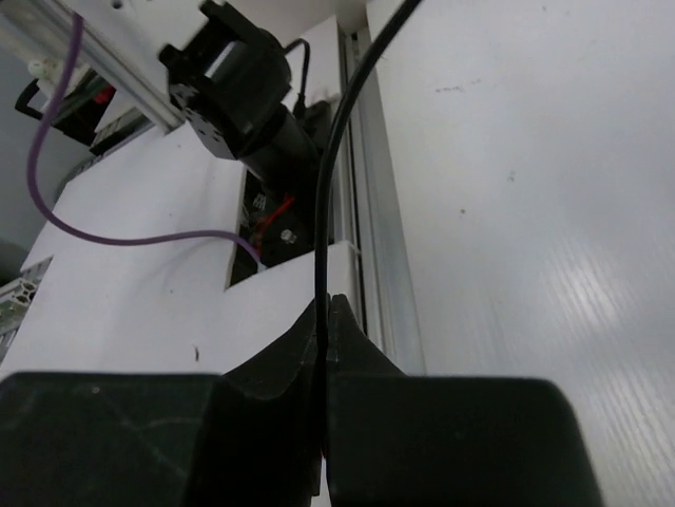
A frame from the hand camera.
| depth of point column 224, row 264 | 15 inches |
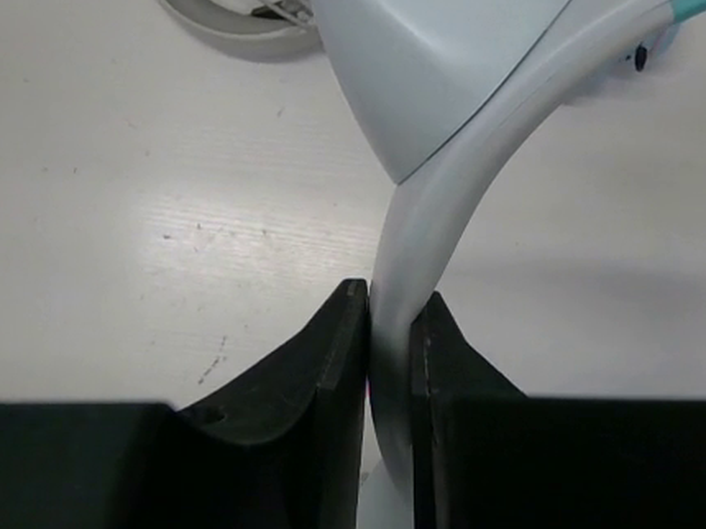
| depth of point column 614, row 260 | 20 inches |
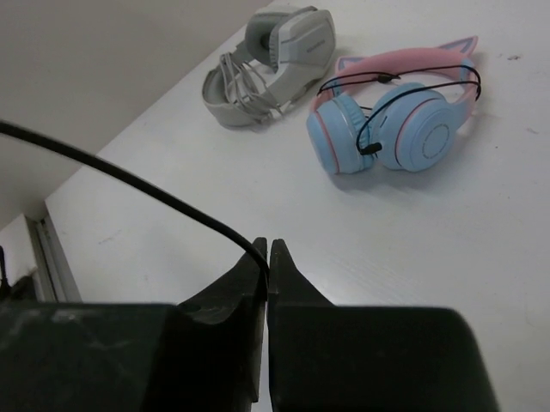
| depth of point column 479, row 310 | 10 inches |
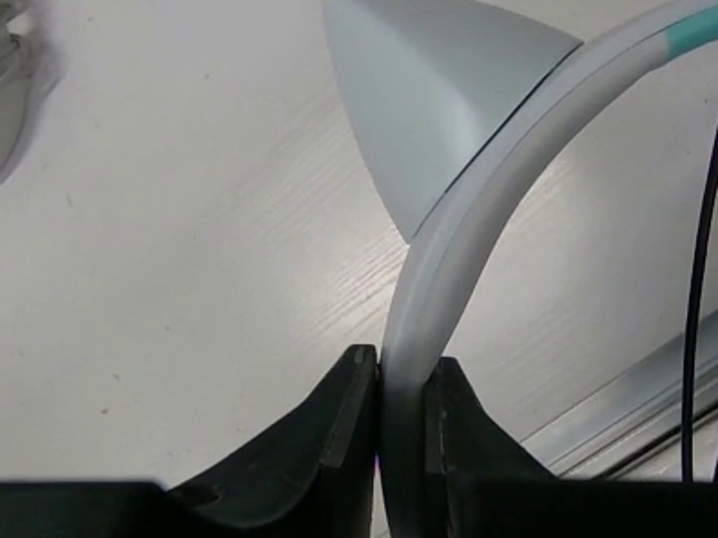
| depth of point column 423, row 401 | 5 inches |
